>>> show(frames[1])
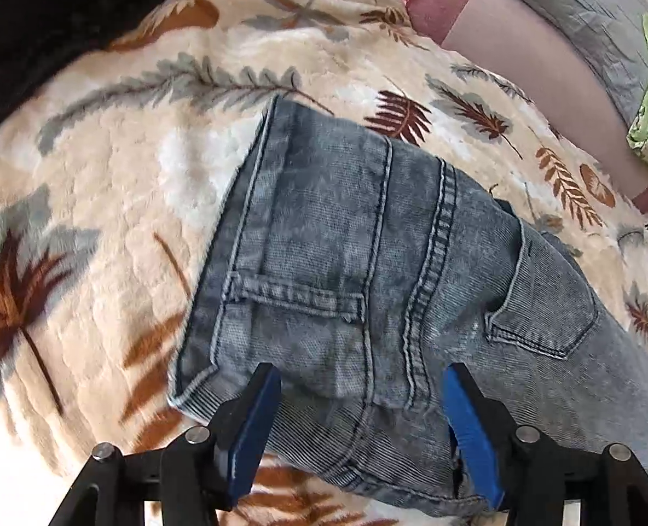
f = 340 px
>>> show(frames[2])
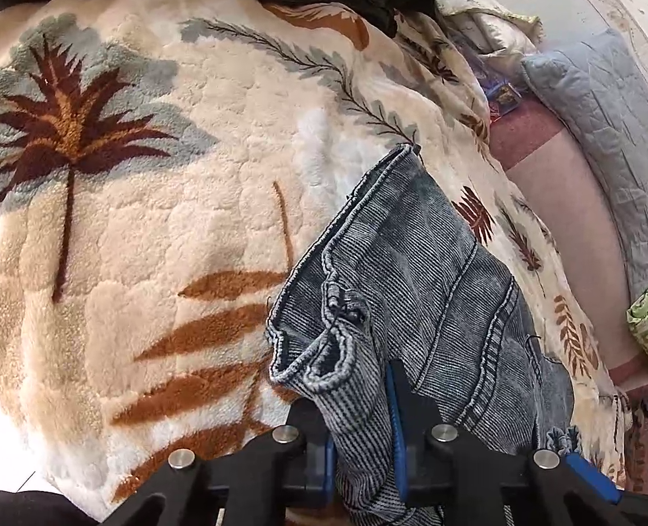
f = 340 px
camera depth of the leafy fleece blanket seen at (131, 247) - 0.098 m
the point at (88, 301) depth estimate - 0.085 m
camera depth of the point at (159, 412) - 0.085 m
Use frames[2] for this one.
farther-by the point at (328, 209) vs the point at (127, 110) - 0.048 m
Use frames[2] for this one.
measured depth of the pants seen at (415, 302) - 0.136 m
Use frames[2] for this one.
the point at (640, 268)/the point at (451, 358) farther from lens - the point at (640, 268)
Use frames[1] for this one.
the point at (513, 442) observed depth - 0.065 m
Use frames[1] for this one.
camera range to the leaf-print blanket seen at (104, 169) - 0.165 m
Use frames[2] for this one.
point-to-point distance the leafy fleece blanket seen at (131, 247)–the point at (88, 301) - 0.023 m
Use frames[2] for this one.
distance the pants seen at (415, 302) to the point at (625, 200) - 0.700 m
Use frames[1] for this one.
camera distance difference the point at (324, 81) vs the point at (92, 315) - 0.133 m
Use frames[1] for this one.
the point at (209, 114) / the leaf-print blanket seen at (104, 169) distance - 0.083 m
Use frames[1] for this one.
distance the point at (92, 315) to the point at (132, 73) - 0.198 m
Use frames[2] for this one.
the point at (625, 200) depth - 0.485 m
